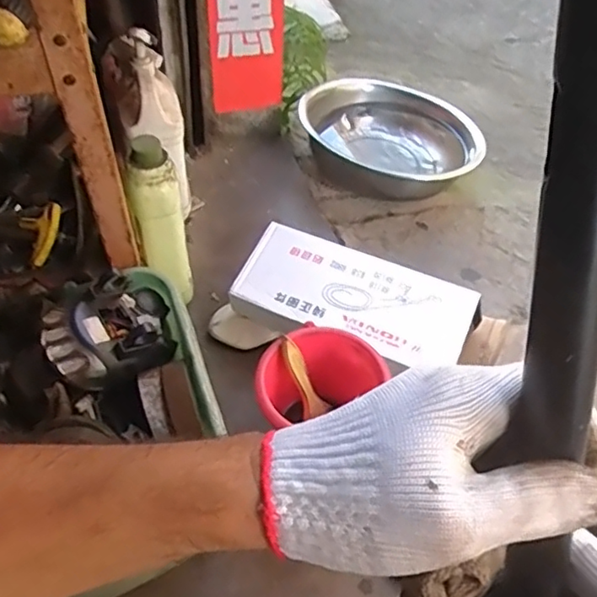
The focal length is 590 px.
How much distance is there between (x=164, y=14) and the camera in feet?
3.168

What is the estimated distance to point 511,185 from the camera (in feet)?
4.247

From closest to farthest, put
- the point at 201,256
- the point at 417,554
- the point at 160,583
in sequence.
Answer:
the point at 417,554
the point at 160,583
the point at 201,256

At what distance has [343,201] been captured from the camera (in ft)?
3.676

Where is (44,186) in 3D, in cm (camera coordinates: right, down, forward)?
(-36.6, -16.1, 85.2)

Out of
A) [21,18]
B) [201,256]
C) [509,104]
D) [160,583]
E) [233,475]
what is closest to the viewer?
[233,475]

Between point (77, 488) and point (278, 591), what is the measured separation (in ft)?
1.611

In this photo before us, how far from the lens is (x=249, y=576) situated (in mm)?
662

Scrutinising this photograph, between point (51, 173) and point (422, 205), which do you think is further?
point (422, 205)

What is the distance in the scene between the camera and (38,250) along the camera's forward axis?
0.731 m

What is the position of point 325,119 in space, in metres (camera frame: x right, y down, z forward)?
(0.057, -0.371, 1.224)

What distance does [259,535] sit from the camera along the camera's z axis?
23.1cm

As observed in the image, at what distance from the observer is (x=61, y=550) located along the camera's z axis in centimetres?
24.0

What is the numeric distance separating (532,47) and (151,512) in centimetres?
226.5

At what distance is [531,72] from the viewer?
6.271 ft

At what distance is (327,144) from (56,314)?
0.714 meters

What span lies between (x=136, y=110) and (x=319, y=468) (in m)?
0.773

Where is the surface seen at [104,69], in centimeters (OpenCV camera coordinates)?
(-34.5, -40.6, 105.0)

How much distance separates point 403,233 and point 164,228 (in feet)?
1.551

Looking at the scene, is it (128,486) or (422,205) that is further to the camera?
(422,205)

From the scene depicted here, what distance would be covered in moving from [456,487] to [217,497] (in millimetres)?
90

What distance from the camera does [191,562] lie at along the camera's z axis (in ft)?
2.165

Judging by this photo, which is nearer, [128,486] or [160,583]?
[128,486]
